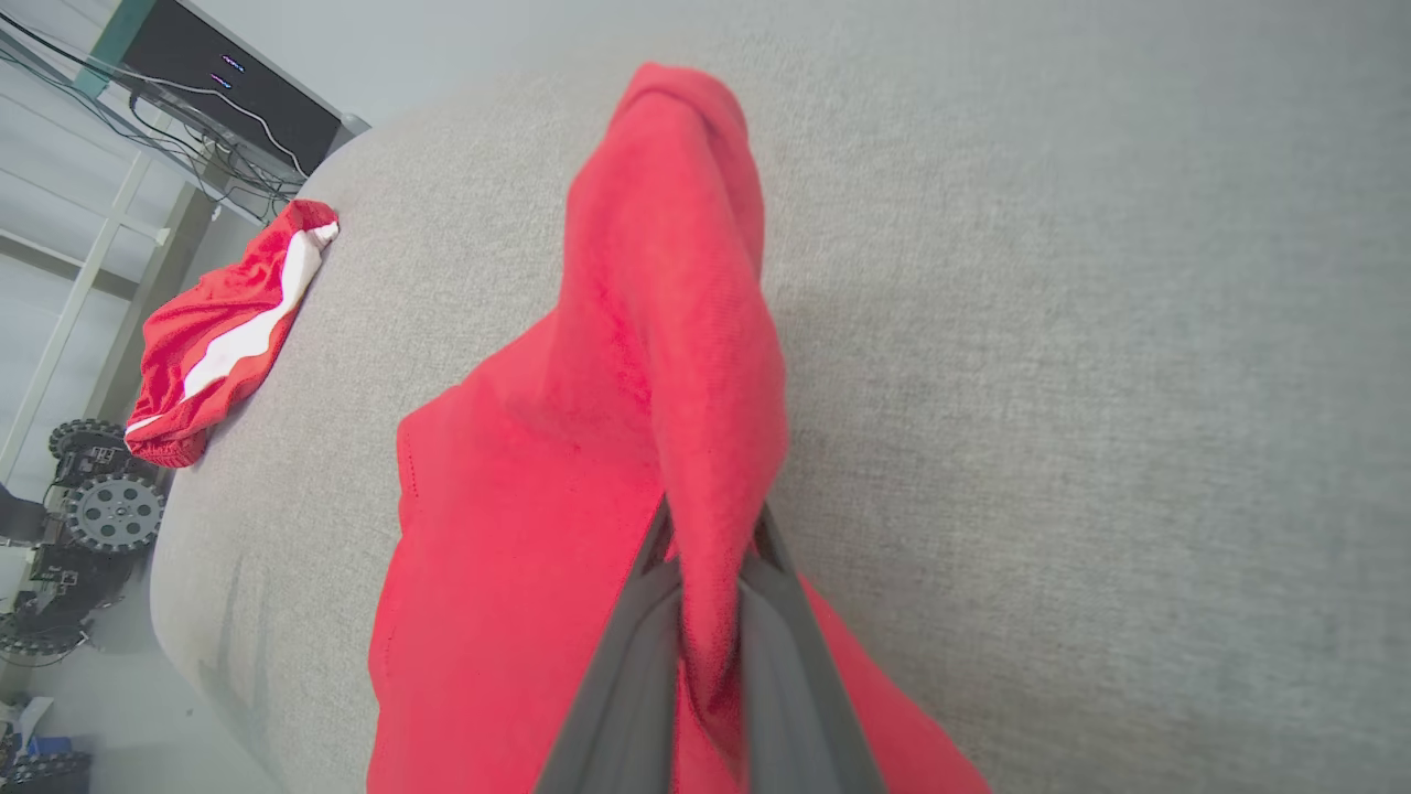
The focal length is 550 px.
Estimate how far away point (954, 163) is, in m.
0.177
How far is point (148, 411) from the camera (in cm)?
42.1
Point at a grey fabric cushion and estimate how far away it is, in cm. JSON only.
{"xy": [1089, 189], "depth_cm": 15.4}
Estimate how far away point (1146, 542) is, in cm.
12.1
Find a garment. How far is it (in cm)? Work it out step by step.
Location: (217, 332)
Edge pixels: (127, 443), (326, 206)
Apparent size = sqrt((326 - 127)**2 + (443 - 206)**2) = 309 px
Actual size ~ 23.4 cm
Distance from the camera = focal length * actual size / apparent size = 550 * 23.4 / 309 = 41.7 cm
